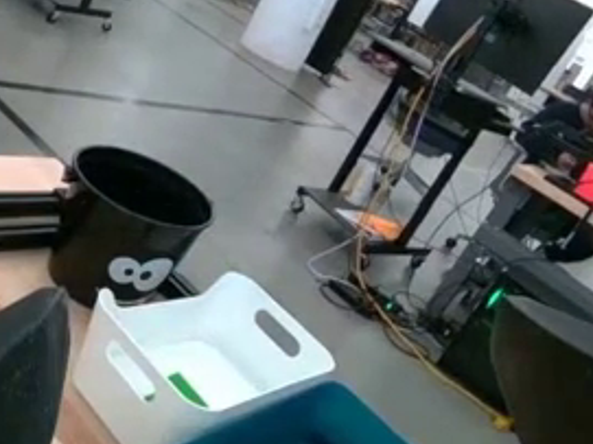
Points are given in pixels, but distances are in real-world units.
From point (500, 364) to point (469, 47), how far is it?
3368mm

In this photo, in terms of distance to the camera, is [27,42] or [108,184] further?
[27,42]

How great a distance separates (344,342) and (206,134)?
189.4cm

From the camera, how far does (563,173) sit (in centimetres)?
328.0

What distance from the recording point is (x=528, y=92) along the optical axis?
3302 millimetres

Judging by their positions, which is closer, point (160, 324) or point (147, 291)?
point (160, 324)

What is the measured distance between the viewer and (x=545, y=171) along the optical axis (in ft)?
10.537

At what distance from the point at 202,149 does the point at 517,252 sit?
1.806 m

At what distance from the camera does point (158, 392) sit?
0.500 m

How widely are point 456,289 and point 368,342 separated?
591 millimetres

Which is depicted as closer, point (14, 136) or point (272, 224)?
point (14, 136)

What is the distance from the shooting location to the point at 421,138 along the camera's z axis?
3645 millimetres

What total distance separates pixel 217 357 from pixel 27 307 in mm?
604

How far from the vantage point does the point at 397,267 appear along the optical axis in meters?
3.864

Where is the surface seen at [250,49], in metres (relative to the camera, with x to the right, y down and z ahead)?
(-0.411, -1.499, 6.116)

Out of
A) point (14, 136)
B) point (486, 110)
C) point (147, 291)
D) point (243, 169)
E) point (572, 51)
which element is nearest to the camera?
point (147, 291)

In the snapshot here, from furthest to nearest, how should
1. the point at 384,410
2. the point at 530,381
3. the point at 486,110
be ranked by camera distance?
the point at 486,110 > the point at 384,410 > the point at 530,381

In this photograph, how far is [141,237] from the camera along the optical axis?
62.7 centimetres

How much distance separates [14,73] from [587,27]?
2766mm

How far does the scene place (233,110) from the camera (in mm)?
5083

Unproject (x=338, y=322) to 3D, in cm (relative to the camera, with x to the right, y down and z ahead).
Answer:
(16.3, 41.7, 301.6)

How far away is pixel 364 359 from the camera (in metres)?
2.854

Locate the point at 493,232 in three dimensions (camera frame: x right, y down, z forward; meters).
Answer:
(0.844, 0.045, 3.212)
